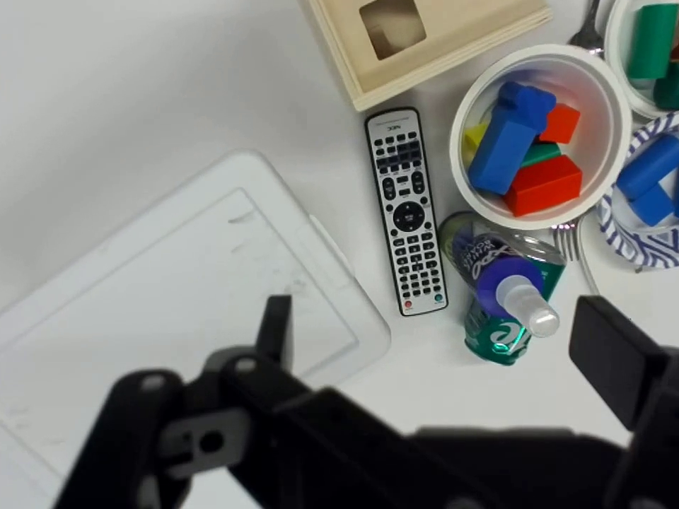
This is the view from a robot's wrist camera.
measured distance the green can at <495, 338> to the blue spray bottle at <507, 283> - 14 centimeters
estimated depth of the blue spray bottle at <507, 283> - 40 centimeters
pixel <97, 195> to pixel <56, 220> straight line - 5 centimeters
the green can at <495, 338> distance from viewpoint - 53 centimeters
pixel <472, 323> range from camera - 54 centimeters
